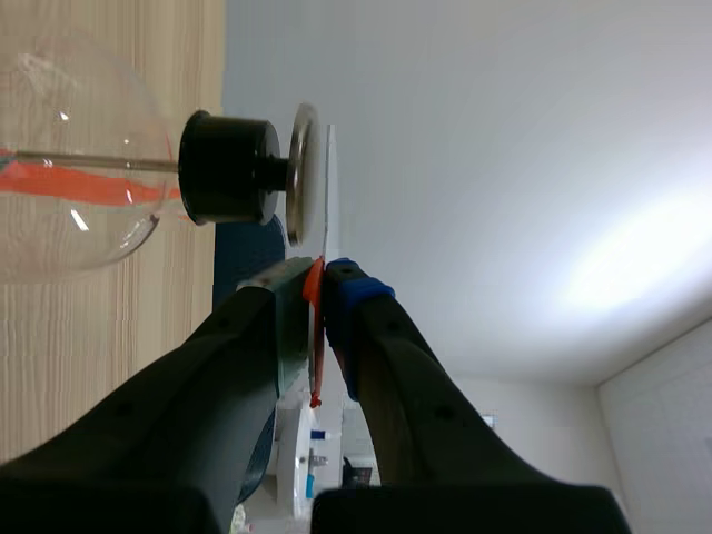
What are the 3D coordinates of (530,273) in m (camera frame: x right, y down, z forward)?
(0.653, 0.033, 1.696)

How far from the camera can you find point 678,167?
47.29 inches

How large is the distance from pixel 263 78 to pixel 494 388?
92.64 inches

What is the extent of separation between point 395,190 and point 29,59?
1.15 m

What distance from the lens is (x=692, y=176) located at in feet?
4.02

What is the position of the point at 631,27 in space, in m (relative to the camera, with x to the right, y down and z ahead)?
(0.557, -0.493, 0.890)

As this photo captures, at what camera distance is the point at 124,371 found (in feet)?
1.08

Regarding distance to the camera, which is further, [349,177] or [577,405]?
[577,405]

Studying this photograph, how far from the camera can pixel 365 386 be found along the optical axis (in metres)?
0.09

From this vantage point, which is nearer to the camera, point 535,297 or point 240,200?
point 240,200

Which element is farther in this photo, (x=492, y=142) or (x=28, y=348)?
(x=492, y=142)

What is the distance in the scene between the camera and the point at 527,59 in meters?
0.96

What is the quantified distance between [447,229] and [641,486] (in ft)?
6.34

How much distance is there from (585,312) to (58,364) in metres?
2.07

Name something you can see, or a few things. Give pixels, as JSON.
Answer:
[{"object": "white disc", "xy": [329, 190]}]

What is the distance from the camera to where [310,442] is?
8.194 ft

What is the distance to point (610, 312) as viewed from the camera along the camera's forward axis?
1931 mm

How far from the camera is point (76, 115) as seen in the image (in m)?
0.26
